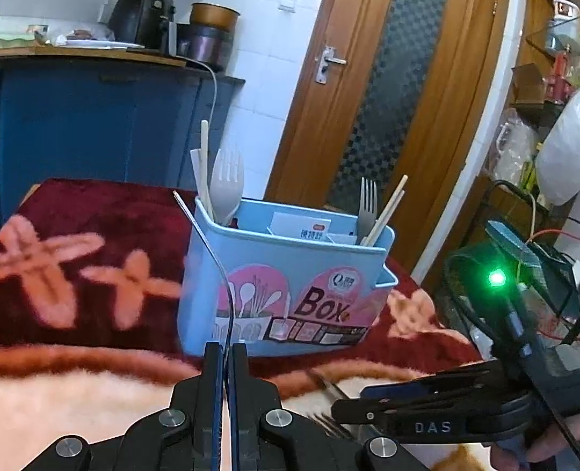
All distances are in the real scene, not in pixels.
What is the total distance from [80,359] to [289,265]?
162mm

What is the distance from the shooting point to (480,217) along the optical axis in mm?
671

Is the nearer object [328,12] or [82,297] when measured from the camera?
[82,297]

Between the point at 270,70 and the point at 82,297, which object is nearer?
the point at 82,297

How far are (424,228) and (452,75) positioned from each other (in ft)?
2.497

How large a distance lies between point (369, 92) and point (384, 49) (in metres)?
0.223

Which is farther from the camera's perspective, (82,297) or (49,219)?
(49,219)

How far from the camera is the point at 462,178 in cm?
143.6

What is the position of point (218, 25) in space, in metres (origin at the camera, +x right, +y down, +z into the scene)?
(-0.266, -0.941, 1.235)

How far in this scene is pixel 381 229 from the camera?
324mm

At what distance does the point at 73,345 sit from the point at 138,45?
3.327ft

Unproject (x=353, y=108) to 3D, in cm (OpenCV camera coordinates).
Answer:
(30.0, -56.7, 139.4)

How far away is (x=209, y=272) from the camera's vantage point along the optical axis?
212mm

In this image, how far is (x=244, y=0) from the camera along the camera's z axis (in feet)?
4.382

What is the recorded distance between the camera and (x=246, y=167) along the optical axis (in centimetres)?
166.3

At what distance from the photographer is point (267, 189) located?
1.644 meters

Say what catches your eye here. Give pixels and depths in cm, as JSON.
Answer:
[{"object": "steel fork", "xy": [222, 268], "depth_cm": 21.0}]

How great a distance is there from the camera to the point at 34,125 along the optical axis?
0.507m
